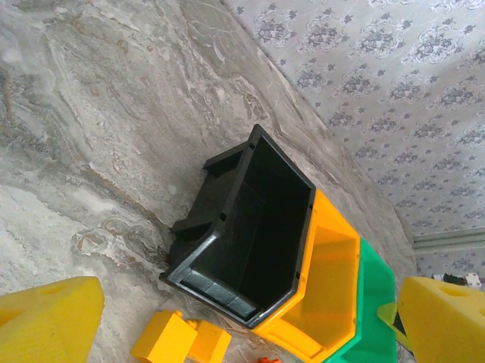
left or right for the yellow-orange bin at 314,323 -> Going by the photo, right.
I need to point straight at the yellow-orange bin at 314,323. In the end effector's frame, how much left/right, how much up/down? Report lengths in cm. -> The gripper should go 8.7 cm right and 26.8 cm down.
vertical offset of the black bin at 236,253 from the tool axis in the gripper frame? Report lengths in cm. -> The gripper's vertical error to the black bin at 236,253, expressed in its own frame, is 16.2 cm down.
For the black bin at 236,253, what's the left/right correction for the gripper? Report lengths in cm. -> About 1.5 cm left.
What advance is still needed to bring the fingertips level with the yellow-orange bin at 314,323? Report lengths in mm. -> Approximately 206 mm.
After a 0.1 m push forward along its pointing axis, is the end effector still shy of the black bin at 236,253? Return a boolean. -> true
